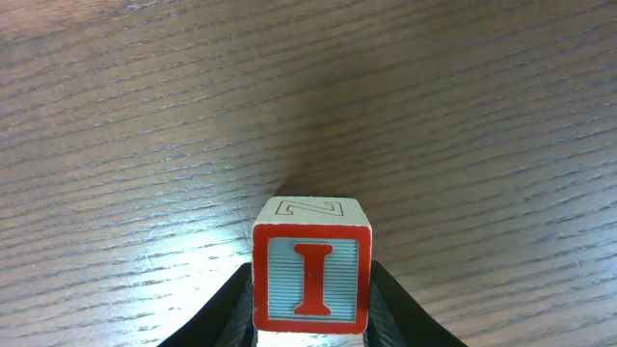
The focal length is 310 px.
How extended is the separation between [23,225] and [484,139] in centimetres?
16.4

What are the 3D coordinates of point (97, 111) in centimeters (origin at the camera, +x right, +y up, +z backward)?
(-7.1, 2.1, -10.6)

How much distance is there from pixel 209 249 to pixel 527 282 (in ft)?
0.37

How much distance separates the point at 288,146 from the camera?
0.345ft

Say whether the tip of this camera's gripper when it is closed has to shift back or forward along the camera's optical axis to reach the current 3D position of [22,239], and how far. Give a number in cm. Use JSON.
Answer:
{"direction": "forward", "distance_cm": 1.7}

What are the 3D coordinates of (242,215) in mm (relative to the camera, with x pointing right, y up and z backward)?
(-22, -15, -109)

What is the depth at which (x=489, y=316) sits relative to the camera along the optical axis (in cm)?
11.0

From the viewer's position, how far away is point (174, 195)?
0.11 metres

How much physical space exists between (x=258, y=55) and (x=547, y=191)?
10.6 cm

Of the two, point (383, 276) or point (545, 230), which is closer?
point (383, 276)

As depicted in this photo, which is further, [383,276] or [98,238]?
[98,238]

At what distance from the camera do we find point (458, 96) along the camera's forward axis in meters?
0.10

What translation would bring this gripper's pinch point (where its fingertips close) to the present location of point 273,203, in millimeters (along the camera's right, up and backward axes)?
(-10, 25, -2)

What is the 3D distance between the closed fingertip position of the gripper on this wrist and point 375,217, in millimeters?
33

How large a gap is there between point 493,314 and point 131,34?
15.7cm

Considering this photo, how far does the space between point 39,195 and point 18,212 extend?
1.0cm

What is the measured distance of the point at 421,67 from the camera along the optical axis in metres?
0.10

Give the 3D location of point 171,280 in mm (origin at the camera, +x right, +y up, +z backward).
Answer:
(-49, -39, -112)

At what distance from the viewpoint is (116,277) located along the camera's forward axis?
113mm

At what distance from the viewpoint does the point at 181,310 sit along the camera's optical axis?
0.372 ft

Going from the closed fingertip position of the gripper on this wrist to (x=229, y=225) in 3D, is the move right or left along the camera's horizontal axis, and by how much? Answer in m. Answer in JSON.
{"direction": "left", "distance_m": 0.026}

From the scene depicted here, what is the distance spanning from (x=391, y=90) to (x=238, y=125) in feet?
0.17

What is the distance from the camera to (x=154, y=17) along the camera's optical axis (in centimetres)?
10.2

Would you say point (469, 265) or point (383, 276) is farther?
point (469, 265)

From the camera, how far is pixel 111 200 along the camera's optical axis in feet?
0.36
